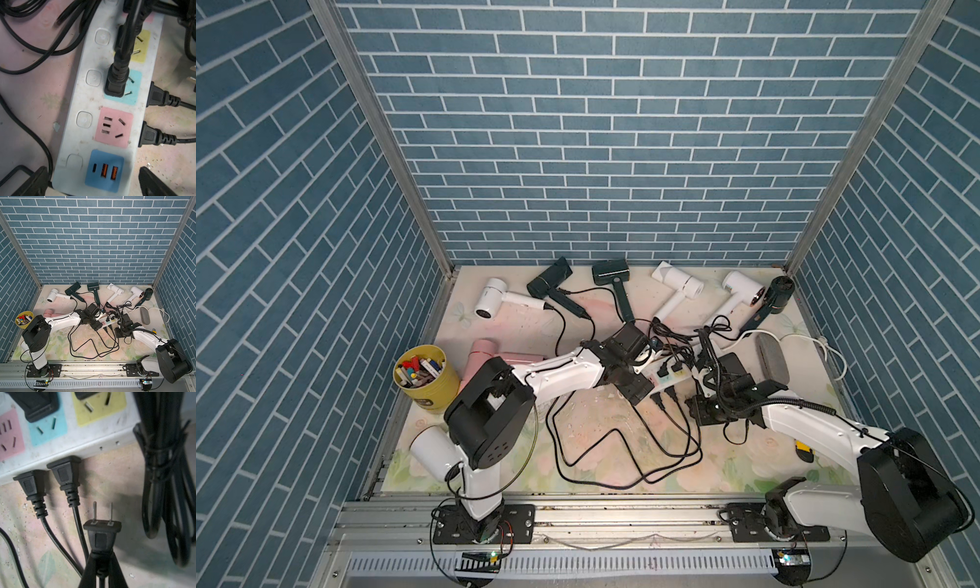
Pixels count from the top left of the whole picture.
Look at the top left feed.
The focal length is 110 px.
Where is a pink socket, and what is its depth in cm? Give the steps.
Location: (114, 127)
Edges: (97, 123), (130, 131)
Apparent size = √((130 - 97)² + (131 - 123)²) = 34 px
Actual size ≈ 3.3 cm
Distance = focal length × actual size / apparent size = 110 × 3.3 / 34 = 10.7 cm
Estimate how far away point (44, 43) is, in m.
0.145
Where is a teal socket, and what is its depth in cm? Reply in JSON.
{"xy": [134, 95], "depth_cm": 10.9}
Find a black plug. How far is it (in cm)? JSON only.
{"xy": [115, 83], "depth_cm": 9.3}
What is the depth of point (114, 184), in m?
0.105
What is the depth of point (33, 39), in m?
0.145
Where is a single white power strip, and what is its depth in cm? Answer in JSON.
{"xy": [73, 140], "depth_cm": 10.8}
